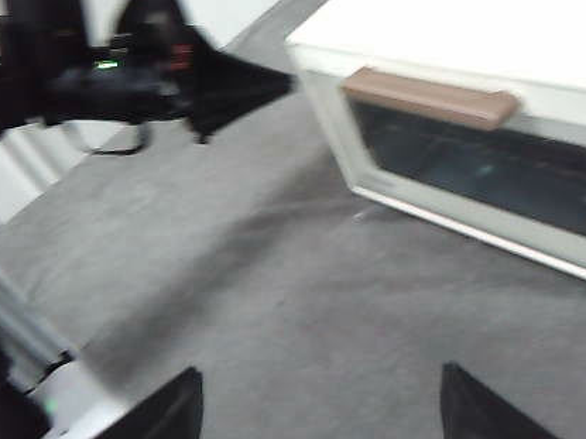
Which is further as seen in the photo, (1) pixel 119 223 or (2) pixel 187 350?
(1) pixel 119 223

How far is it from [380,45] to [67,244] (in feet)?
1.682

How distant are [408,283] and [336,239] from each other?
0.332 ft

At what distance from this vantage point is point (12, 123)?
0.482m

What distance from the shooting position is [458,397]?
0.342 feet

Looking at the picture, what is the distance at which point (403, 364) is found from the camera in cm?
50.5

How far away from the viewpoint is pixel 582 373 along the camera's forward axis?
1.457 ft

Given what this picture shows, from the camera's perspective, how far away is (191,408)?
113mm

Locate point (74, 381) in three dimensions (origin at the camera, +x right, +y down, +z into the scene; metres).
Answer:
(-0.214, 0.160, 0.633)

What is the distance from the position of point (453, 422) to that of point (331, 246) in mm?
522

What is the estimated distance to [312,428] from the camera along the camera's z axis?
1.628ft

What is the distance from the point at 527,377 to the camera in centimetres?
45.7

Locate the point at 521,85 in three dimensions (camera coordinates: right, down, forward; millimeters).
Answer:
(137, -80, 379)

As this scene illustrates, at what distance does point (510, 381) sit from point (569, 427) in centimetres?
5.1

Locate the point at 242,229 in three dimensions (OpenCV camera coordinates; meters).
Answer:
(-0.056, 0.011, 0.699)

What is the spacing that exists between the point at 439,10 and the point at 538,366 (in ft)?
0.883

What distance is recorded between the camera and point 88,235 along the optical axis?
0.804 metres

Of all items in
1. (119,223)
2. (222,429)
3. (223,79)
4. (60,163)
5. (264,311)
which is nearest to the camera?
(223,79)

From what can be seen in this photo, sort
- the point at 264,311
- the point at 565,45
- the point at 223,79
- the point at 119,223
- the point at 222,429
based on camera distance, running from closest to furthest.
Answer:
the point at 565,45
the point at 223,79
the point at 222,429
the point at 264,311
the point at 119,223

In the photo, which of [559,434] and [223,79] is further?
[223,79]

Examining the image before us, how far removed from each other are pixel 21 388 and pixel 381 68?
43.4cm

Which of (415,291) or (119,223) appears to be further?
(119,223)

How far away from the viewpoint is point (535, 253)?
19.57 inches
